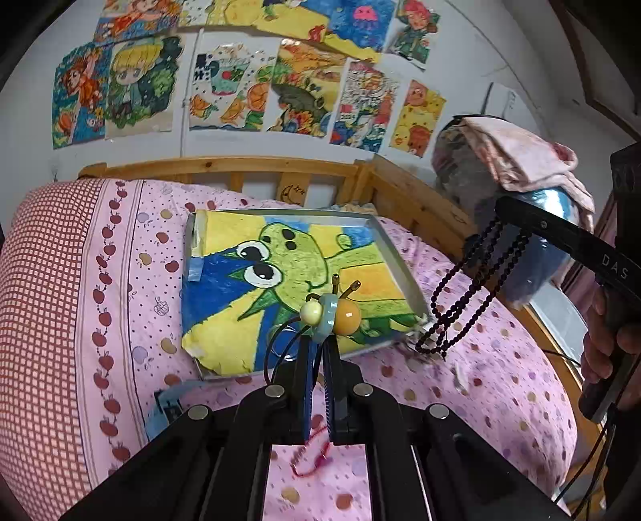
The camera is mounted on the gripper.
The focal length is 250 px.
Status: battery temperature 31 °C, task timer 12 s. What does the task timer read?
The task timer reads 12 s.
the depth at the green frog drawing seen at [289, 261]?
The depth is 15.2 inches.
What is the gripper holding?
A dark hair tie with colorful beads.
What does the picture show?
A black gripper holds a beaded hair tie over a pink patterned bed with a painting of a green creature on it, while colorful children's pictures hang on the wall behind.
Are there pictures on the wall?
Yes, several colorful ones.
Is it the case that the spot seen at [400, 264] is closer to the camera than pixel [182, 362]? True or false?
False
